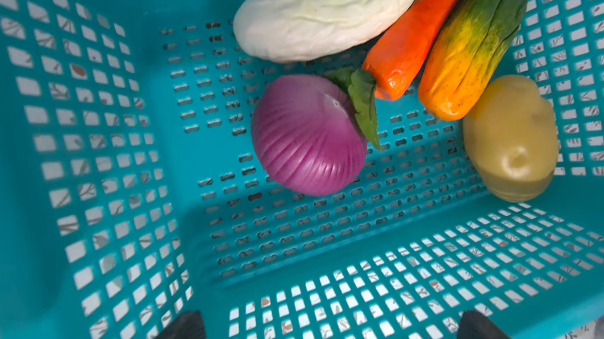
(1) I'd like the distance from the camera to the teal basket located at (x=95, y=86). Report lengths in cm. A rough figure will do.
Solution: Looks like 15 centimetres.
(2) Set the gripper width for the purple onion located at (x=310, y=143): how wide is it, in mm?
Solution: I'd say 60 millimetres.
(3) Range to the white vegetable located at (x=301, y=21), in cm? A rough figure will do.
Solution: It's 18 centimetres away.
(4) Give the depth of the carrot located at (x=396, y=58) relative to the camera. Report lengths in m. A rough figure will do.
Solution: Looks like 0.20 metres.
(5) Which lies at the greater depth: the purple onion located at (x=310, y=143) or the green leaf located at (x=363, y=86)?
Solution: Farther: the green leaf
